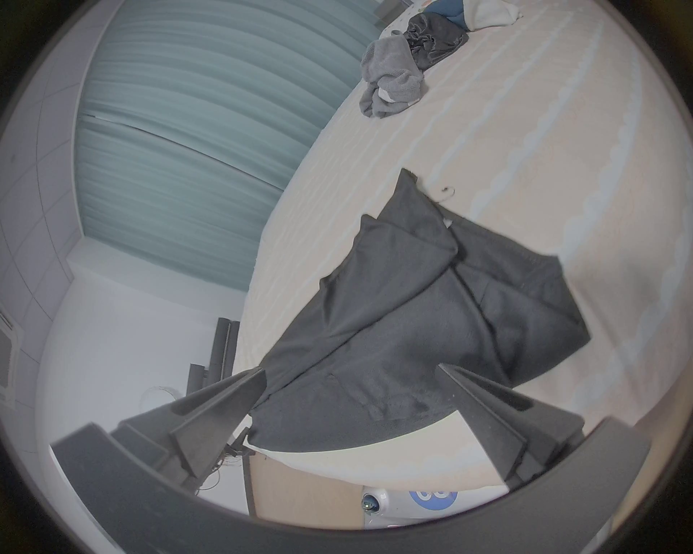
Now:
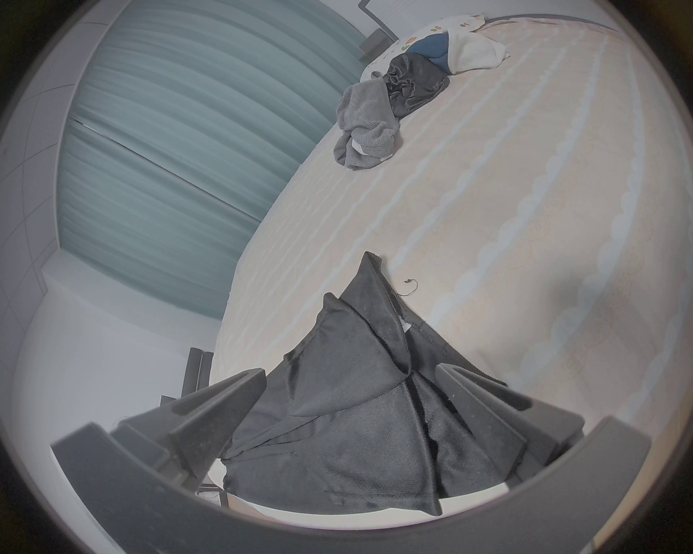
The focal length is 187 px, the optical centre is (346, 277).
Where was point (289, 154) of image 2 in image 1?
[310, 121]
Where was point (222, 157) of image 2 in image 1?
[242, 128]
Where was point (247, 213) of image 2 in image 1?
[270, 183]
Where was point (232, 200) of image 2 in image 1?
[255, 170]
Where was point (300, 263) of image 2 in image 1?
[331, 206]
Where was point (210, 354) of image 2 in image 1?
[237, 322]
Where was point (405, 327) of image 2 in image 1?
[446, 223]
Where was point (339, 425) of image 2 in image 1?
[380, 332]
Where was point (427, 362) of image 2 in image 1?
[471, 251]
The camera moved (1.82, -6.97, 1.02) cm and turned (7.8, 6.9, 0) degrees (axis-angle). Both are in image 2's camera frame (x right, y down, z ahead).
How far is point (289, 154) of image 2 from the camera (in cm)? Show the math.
Match in image 1: (310, 121)
Lens distortion: too large to triangulate
Depth by eye ~ 121.6 cm
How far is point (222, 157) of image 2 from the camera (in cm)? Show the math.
Match in image 1: (242, 128)
Lens distortion: too large to triangulate
Depth by eye ~ 108.1 cm
